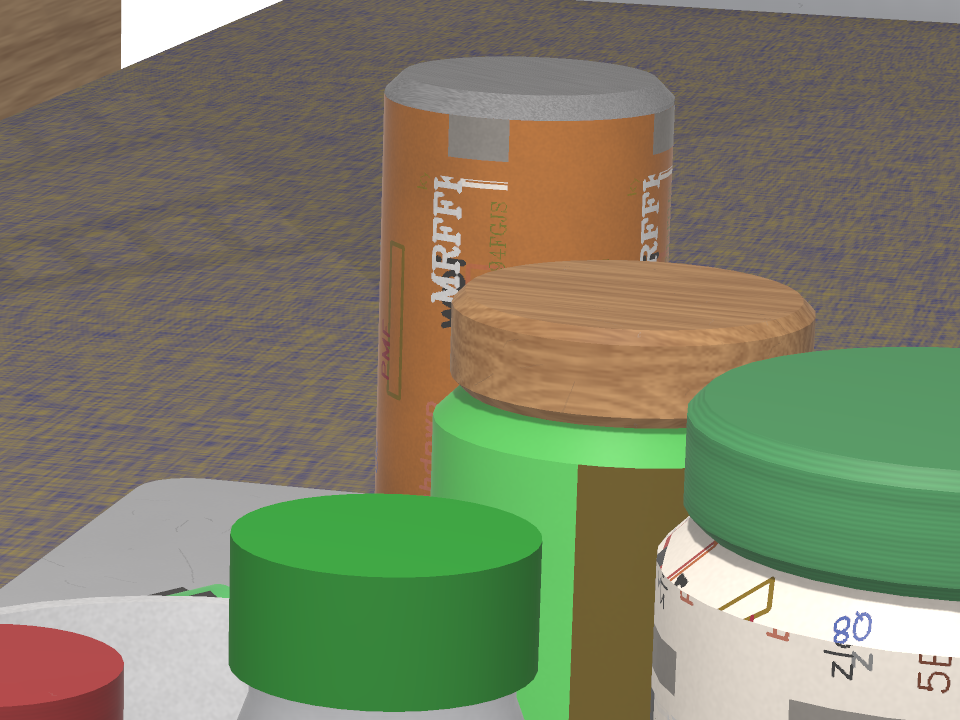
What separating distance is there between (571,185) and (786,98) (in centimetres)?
81.3

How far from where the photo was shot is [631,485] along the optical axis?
56.6 cm

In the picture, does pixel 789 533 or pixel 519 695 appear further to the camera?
pixel 519 695

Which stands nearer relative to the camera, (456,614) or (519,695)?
(456,614)

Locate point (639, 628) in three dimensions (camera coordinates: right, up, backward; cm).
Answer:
(2.4, -4.0, -57.1)

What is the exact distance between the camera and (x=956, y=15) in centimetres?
189.3

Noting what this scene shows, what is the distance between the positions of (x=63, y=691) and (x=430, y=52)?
135.2 centimetres

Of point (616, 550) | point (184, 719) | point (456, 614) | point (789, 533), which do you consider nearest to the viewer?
point (456, 614)

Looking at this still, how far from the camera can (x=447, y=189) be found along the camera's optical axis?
33.20 inches

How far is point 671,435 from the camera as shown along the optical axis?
0.569 m

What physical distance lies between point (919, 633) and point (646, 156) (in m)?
0.433

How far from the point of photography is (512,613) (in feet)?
1.178

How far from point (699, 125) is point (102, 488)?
0.631 meters

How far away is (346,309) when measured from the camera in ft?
3.923

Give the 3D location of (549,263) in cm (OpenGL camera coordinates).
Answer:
(1.1, 1.5, -61.2)

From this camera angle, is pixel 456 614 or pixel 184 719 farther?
pixel 184 719

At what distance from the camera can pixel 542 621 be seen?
1.881ft

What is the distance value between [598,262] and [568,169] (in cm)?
22.6

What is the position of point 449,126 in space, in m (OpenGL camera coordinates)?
(-0.007, 0.051, -0.840)

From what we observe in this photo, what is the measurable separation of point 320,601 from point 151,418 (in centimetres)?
70.0

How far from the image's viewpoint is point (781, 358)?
473 mm

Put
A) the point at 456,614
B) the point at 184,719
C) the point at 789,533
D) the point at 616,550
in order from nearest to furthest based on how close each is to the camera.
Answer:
1. the point at 456,614
2. the point at 789,533
3. the point at 184,719
4. the point at 616,550

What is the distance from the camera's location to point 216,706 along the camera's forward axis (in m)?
0.529
